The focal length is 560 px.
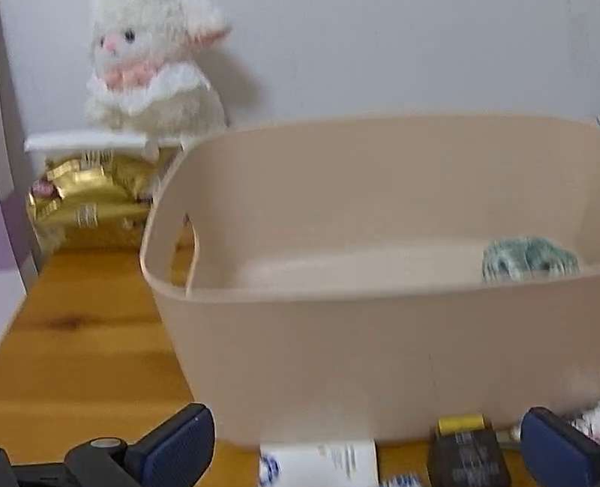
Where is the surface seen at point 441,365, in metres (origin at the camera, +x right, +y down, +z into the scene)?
(0.062, 0.054, 0.238)

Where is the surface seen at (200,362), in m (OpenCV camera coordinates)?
(-0.046, 0.053, 0.247)

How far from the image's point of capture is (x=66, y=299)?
43.3cm

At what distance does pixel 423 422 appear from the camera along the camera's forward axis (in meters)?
0.264

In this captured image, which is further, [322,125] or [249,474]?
[322,125]

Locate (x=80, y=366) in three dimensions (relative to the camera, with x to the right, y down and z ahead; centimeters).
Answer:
(-15.5, 8.3, 36.3)

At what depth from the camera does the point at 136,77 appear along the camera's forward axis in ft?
1.715

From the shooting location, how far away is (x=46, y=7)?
584 millimetres

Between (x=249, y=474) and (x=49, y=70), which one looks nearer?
(x=249, y=474)

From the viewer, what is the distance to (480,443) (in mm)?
245

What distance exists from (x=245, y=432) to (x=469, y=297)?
136 mm

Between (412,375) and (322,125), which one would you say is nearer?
(412,375)

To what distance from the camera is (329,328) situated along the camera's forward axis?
224mm

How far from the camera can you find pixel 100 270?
46.6 cm

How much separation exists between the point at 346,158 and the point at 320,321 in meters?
0.198

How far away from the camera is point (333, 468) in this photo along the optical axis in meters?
0.261

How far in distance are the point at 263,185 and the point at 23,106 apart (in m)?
0.436

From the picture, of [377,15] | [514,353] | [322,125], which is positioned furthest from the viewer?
[377,15]

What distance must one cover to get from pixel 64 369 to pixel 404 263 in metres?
0.264

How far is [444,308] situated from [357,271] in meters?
0.202

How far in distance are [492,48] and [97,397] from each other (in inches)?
22.13

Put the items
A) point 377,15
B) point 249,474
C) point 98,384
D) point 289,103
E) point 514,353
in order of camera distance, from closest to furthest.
point 514,353 < point 249,474 < point 98,384 < point 377,15 < point 289,103

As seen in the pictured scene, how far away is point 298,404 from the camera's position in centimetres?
25.6
